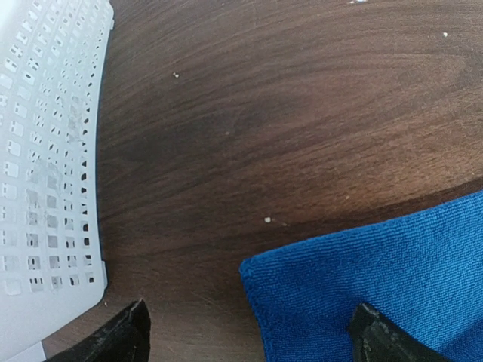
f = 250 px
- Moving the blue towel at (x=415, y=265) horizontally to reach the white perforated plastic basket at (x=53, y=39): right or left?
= left
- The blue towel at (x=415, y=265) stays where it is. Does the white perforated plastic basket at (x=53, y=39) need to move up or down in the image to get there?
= down
